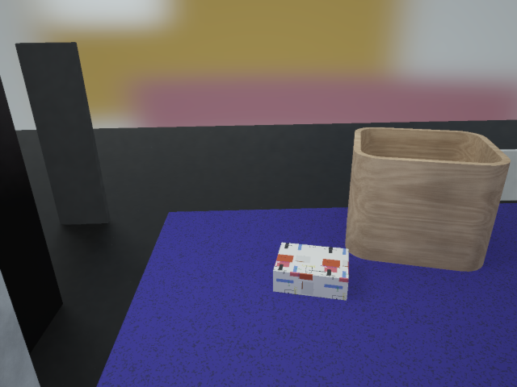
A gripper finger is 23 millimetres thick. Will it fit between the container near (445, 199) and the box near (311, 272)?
Yes.
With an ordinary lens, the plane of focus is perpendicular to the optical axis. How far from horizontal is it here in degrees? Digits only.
66
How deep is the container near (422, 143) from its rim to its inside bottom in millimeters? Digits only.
127
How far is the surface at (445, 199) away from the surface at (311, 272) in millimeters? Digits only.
174
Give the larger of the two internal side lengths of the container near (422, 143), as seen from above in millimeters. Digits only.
154
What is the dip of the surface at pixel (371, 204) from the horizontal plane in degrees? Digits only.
90
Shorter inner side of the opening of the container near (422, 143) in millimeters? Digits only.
135
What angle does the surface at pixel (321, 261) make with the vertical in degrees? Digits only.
90
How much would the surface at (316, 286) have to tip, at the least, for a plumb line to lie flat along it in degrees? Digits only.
0
